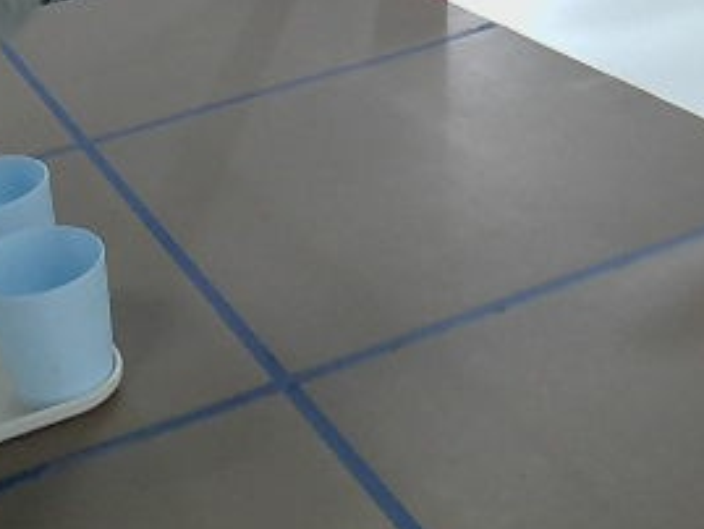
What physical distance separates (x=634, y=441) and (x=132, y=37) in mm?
767

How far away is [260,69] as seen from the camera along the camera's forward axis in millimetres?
1099

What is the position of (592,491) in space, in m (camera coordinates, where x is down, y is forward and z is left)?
(0.107, 0.578, -0.113)

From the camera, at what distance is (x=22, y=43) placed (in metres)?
1.235

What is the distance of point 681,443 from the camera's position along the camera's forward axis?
601 millimetres

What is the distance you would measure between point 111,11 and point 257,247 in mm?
575

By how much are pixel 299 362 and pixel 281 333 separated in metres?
0.035

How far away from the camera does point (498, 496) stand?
57.9 centimetres

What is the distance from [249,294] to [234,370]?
8.2 centimetres

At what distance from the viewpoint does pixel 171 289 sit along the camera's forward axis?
776 millimetres

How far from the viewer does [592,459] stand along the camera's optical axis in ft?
1.958

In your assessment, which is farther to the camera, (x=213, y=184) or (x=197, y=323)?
(x=213, y=184)

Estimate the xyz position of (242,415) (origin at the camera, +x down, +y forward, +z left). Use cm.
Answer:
(8.2, 65.2, 6.0)

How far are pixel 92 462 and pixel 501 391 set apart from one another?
220 millimetres

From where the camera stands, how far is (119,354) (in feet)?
2.289

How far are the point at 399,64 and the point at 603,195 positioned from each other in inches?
12.02

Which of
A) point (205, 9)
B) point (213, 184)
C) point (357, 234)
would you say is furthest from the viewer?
point (205, 9)

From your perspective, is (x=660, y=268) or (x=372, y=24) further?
(x=372, y=24)

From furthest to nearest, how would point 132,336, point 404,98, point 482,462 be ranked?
1. point 404,98
2. point 132,336
3. point 482,462

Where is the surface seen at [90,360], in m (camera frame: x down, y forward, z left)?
(0.053, 0.659, 0.145)

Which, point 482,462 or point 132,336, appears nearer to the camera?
point 482,462

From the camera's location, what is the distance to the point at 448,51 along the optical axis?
3.577 feet

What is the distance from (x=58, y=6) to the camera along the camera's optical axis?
1327mm
